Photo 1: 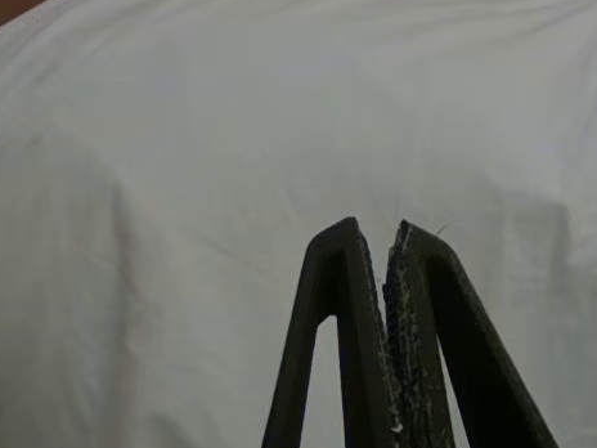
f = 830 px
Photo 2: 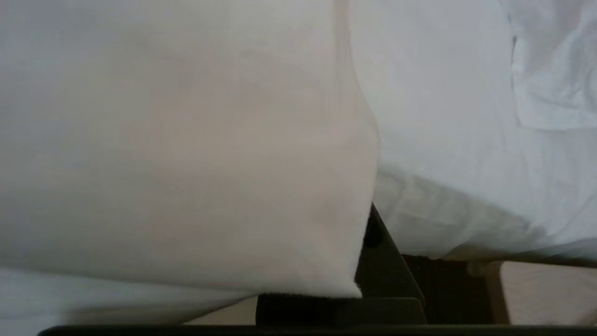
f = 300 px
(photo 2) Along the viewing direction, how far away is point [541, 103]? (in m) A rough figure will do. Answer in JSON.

{"estimate_m": 0.34}

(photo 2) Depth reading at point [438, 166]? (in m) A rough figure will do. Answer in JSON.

{"estimate_m": 0.29}

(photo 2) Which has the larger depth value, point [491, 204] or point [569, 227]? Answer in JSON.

{"estimate": "point [569, 227]"}

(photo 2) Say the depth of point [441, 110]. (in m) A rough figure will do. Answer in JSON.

{"estimate_m": 0.30}

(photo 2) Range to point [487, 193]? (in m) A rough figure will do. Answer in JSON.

{"estimate_m": 0.32}

